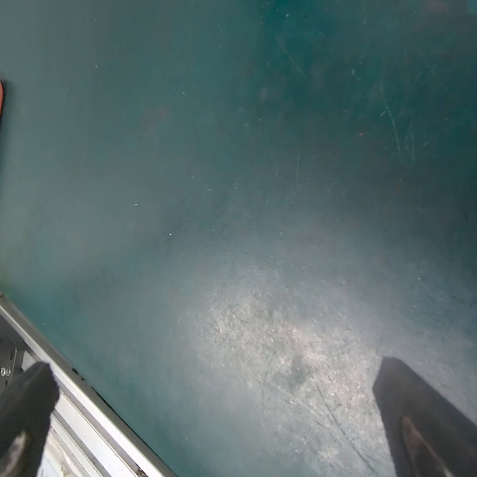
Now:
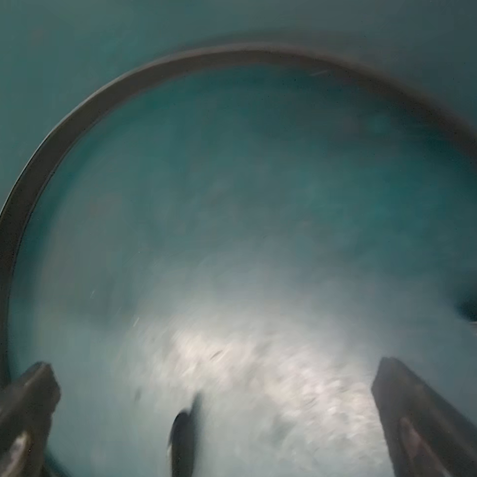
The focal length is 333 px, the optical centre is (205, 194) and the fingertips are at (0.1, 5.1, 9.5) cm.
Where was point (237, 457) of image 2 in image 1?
[249, 390]
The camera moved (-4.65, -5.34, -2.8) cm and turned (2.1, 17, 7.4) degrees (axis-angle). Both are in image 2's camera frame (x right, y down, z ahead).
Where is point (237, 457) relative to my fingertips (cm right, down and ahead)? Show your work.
Match in image 1: (249, 390)
Lens distortion: small
With the camera's turn undone = (249, 390) rotated by (-2.1, -17, -7.4) degrees = (176, 404)
Shift in x = 176 - 237 = -61 px
Pixels from centre = 176 - 205 = -29 px
Depth = (focal length * move right - pixels from centre * move ahead) / shift = (333 * (-4.65) - (-29) * (-2.8)) / (-61) = (-1548.45 - 81.2) / (-61) = -1629.65 / (-61) = 26.7 cm
Right of the camera: about 2.5 cm
Down from the camera: about 19.7 cm
From the fingertips = (right, down, depth) - fingertips = (2.5, 19.7, 26.7) - (0.1, 5.1, 9.5) = (2.4, 14.6, 17.2) cm
Between the fingers? no
